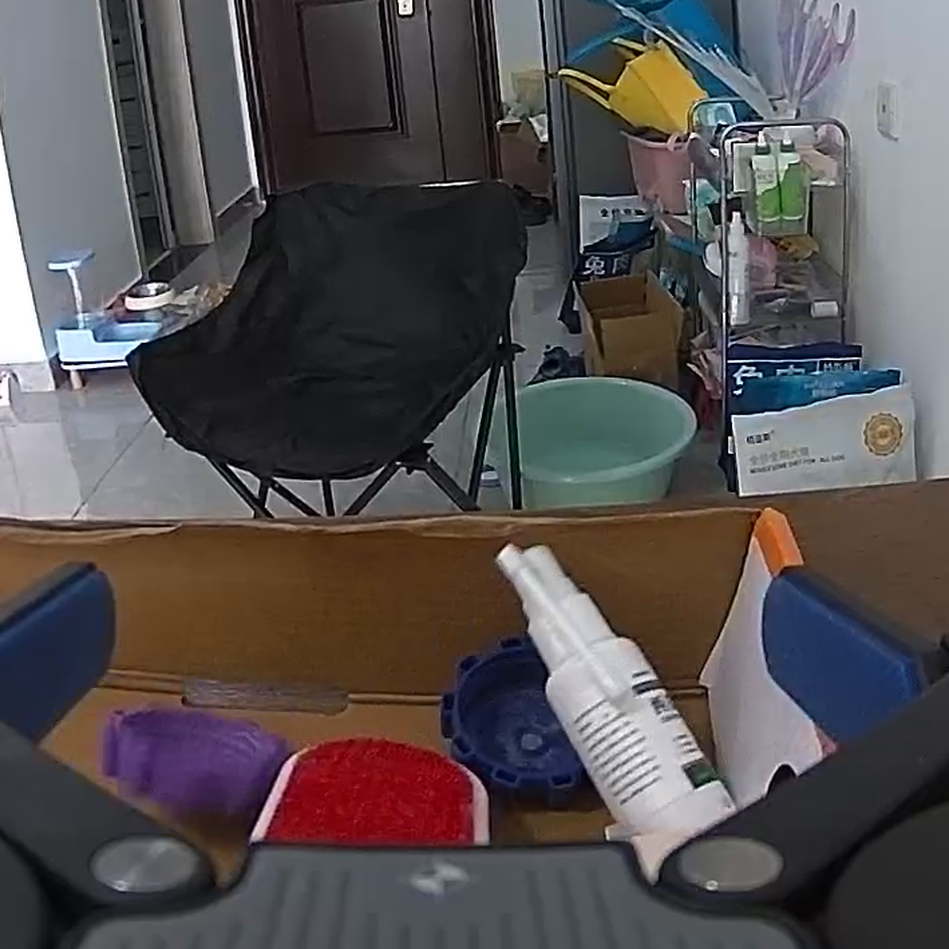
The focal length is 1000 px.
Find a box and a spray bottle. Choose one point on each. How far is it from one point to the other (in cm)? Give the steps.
Box: at (636, 321), depth ≈ 201.8 cm
Spray bottle: at (621, 720), depth ≈ 24.0 cm
Offset in the image plane ≈ 37.1 cm
Depth offset = 201.8 - 24.0 = 177.8 cm
Total distance = sqrt(offset in the image plane^2 + depth offset^2) = sqrt(37.1^2 + 177.8^2) = 181.6 cm
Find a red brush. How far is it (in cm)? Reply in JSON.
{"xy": [339, 794], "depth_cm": 22.2}
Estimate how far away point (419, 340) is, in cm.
149.8
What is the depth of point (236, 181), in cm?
438.4
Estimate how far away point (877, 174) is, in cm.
159.4
